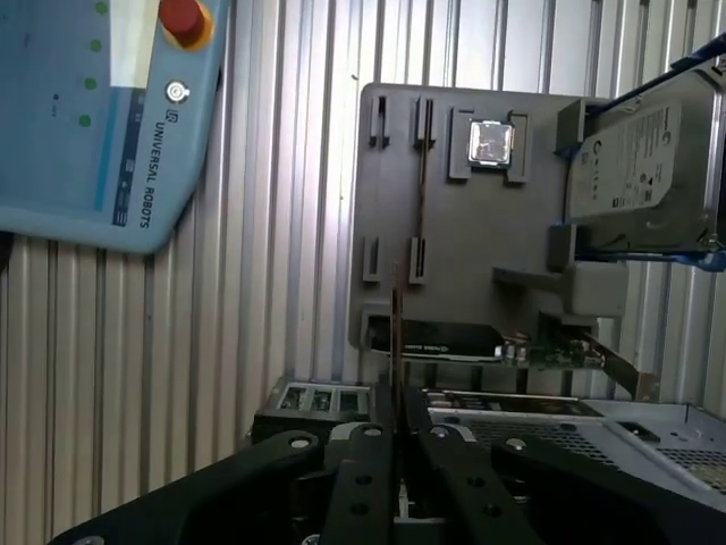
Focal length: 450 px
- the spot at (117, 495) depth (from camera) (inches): 15
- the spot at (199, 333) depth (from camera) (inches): 15
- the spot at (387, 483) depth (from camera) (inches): 3
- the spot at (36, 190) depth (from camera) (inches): 13
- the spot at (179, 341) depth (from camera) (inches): 15
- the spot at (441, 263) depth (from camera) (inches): 14
